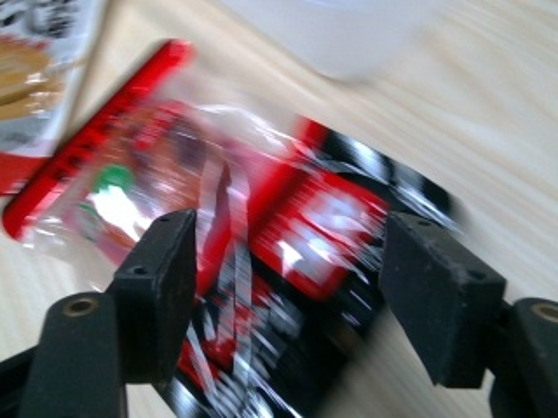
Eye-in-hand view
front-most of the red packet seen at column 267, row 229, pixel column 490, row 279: pixel column 490, row 279
